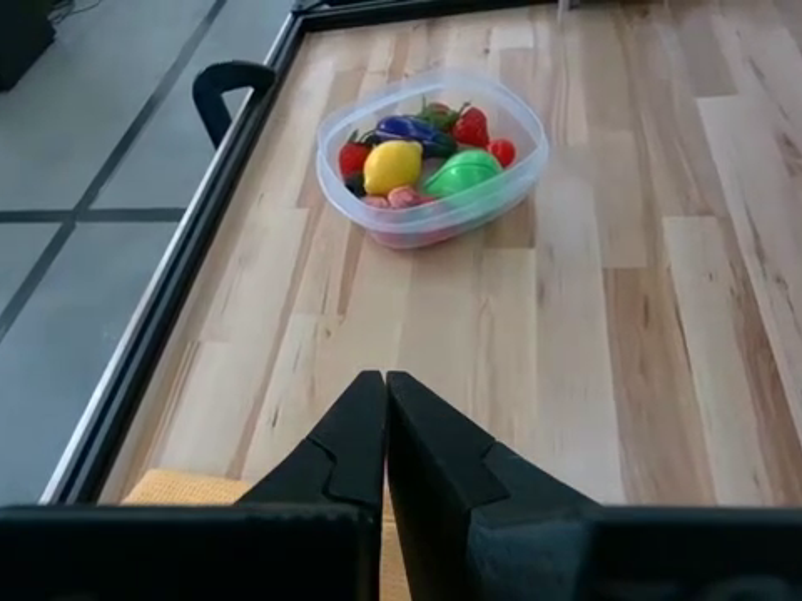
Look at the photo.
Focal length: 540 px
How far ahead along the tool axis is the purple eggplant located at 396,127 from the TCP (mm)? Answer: 395
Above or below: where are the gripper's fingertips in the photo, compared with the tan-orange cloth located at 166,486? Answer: above
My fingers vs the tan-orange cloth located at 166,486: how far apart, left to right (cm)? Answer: 12.2 left
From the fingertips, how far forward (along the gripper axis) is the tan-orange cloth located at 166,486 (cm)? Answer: 18.2
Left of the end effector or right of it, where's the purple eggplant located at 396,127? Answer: right
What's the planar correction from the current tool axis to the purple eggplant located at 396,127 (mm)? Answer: 35 right, 42 up
